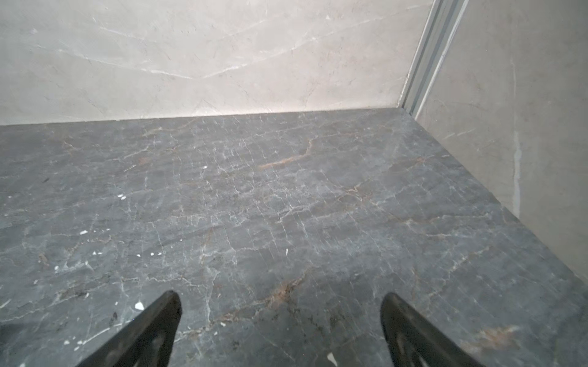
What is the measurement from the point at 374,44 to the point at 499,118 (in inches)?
9.57

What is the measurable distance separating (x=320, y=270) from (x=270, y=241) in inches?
2.29

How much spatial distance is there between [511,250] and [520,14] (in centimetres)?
28.9

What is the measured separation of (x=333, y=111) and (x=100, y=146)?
1.432 ft

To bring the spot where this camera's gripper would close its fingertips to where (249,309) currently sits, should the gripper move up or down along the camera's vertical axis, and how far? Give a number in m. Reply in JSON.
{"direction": "down", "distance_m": 0.049}

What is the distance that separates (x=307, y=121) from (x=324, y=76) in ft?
0.36

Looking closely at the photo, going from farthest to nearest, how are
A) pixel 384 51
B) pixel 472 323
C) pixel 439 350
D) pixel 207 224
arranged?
pixel 384 51, pixel 207 224, pixel 472 323, pixel 439 350

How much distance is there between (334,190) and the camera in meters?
0.27

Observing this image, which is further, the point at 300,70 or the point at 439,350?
the point at 300,70

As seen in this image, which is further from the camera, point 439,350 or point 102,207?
point 102,207

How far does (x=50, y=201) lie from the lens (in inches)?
10.49

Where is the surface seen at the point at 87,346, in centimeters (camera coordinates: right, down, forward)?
(-15.1, 11.7, 15.9)

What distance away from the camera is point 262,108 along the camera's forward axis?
0.47 m

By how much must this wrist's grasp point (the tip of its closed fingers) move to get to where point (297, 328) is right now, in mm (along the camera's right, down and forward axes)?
(11, 58, 70)

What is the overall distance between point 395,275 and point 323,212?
0.09m

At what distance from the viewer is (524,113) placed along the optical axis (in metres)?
0.27

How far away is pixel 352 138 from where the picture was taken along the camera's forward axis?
0.36 m

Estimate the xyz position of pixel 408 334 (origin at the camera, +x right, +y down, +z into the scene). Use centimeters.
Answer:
(4.6, 5.2, 7.6)

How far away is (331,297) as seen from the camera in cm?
18.0

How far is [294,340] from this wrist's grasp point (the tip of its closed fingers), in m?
0.09

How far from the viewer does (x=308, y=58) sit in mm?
415

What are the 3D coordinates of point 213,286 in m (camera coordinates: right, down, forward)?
(-0.064, 0.088, 0.189)

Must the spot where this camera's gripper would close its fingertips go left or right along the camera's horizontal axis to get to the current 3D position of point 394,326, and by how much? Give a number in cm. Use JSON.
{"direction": "right", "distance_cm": 4.5}

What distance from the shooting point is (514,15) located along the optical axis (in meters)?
0.28

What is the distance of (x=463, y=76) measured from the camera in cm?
35.0

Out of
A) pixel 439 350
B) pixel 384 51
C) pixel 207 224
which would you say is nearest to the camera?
pixel 439 350

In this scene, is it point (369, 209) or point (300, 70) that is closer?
point (369, 209)
